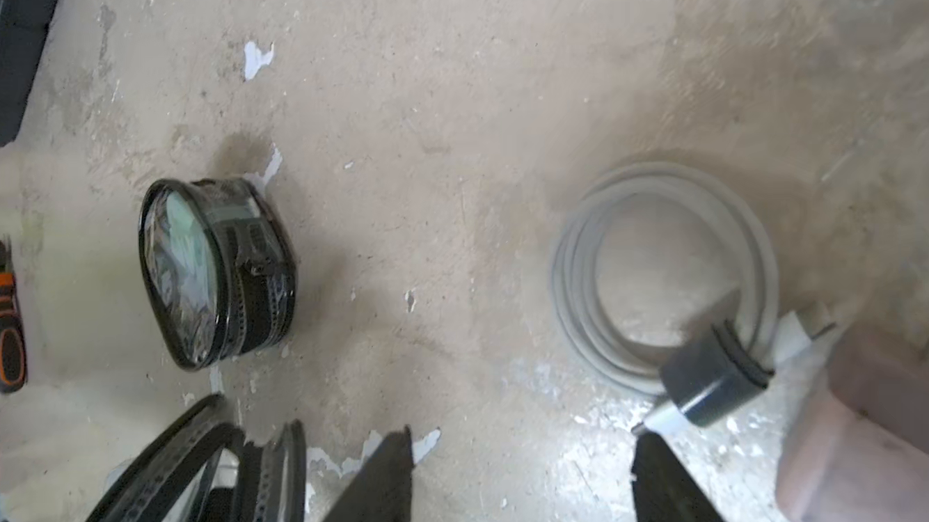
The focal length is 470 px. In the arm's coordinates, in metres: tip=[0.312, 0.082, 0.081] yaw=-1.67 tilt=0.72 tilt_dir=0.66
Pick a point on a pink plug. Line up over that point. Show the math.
Pink plug: pixel (924, 465)
Spot straight below the gripper: (634, 365)
Offset right in the picture ≈ 0.071 m
Offset up in the picture ≈ -0.002 m
Picture right, in the arm's axes = (cos(yaw), sin(yaw)) = (cos(-1.67), sin(-1.67)) = (-0.099, -0.995)
Picture up, in the arm's axes = (-sin(yaw), cos(yaw)) = (0.995, -0.099)
Move = offset right · picture right + offset up · picture up = 0.071 · (-0.099, -0.995) + (-0.002) · (0.995, -0.099) = (-0.009, -0.070) m
New position = tip + move = (0.312, 0.082) + (-0.009, -0.070) = (0.303, 0.012) m
Length of the move = √((-0.009)² + (-0.070)²) = 0.071 m
Lined up before moving (within 0.02 m)? 0.071 ≥ 0.02, so no
